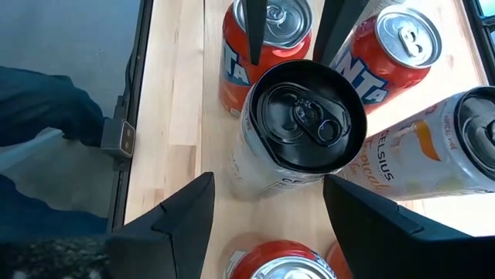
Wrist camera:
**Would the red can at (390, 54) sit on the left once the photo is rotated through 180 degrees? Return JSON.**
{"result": "yes"}

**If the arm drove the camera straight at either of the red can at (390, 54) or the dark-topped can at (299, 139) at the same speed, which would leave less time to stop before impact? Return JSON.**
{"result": "the dark-topped can"}

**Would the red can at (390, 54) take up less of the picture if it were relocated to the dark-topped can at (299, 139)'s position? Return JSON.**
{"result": "no"}

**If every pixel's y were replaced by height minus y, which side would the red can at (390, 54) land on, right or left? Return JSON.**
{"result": "right"}

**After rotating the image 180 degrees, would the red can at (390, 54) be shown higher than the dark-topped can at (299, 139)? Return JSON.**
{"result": "no"}

